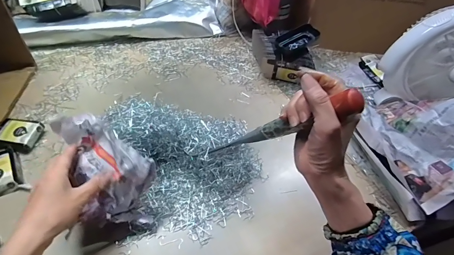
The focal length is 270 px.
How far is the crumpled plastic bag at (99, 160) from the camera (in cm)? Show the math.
Endpoints: (95, 116), (133, 229)
Actual size ≈ 18.5 cm
Size in pixels = √((133 − 95)² + (229 − 116)²) = 119 px
Depth = focal length × actual size ÷ size in pixels = 270 × 18.5 ÷ 119 = 42.0 cm
